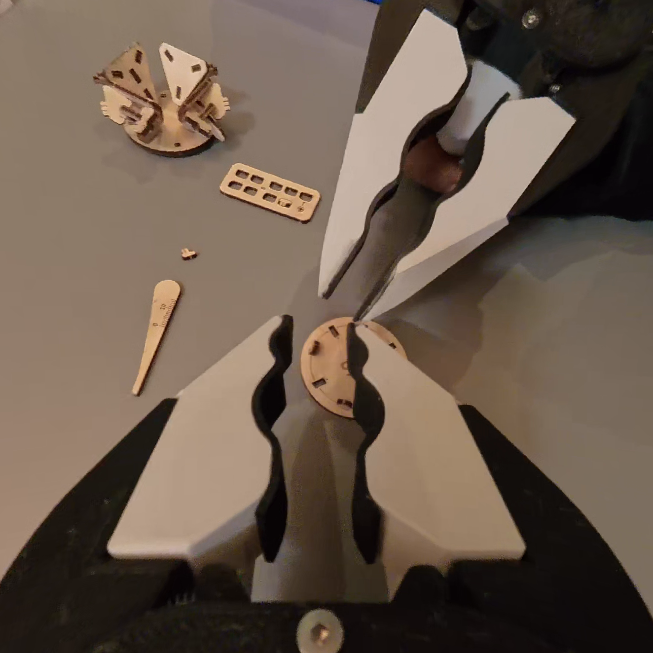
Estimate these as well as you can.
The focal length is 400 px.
[INFO] the slotted strip seen at (269, 198) camera depth: 237mm
[INFO] which nearer the spot at pixel (387, 477) or the spot at pixel (215, 262): The spot at pixel (387, 477)
[INFO] the grey table seen at (6, 301) camera range: 184mm
[INFO] depth of the tapered stick seen at (158, 333): 183mm
[INFO] depth to the round wooden disc seen at (328, 368): 189mm
